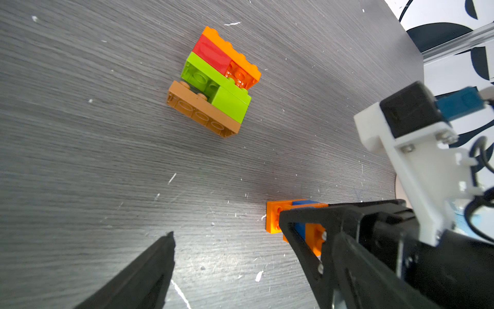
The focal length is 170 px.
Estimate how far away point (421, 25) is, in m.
0.556
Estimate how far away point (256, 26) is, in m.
0.221
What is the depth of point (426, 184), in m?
0.108
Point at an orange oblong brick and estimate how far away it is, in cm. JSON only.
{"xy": [191, 103], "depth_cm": 13.8}
